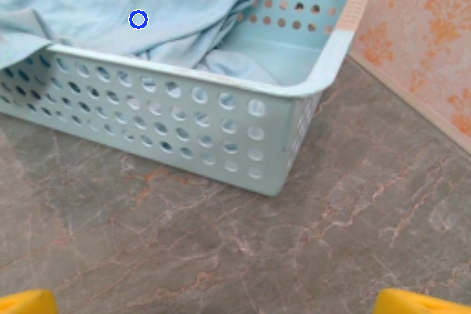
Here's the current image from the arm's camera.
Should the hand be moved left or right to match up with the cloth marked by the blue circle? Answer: left
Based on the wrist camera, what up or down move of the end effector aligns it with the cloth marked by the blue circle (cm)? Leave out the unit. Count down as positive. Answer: -8.1
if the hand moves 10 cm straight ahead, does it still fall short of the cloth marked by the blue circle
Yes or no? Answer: yes
